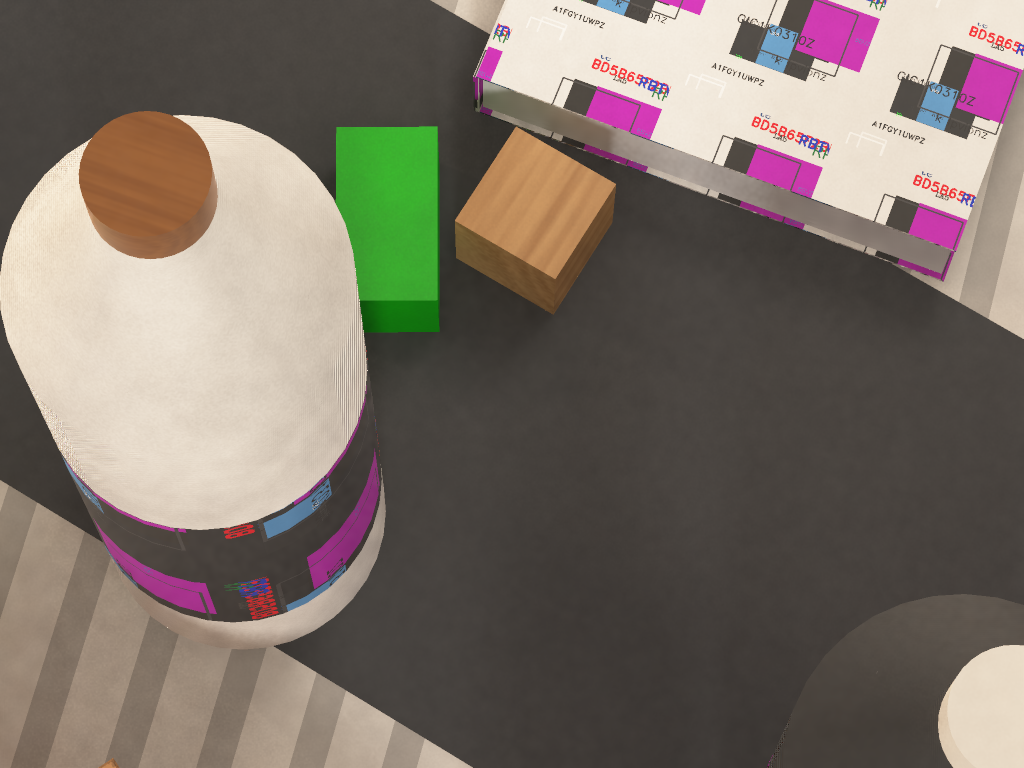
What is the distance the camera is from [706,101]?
1.06 meters

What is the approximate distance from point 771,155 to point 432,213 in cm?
10.8

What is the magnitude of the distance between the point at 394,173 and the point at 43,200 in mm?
245

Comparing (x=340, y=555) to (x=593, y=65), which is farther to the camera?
(x=593, y=65)

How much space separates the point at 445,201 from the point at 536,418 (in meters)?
0.08

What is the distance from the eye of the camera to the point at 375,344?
1.07 metres

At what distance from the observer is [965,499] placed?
1056 mm

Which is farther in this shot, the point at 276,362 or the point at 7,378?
the point at 7,378

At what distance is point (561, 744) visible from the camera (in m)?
1.03

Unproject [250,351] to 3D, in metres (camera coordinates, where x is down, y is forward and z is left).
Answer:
(-0.008, 0.802, 0.062)

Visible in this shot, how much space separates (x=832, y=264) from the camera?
107.7 centimetres

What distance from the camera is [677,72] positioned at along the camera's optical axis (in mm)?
1063

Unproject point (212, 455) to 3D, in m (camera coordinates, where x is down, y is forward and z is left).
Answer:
(0.018, 0.824, 0.073)

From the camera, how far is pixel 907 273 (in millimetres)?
1077

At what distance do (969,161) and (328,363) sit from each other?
305 mm

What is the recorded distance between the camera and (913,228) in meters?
1.05

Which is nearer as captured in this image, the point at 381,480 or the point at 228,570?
the point at 228,570

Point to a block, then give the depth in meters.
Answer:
[534,220], 1.043 meters
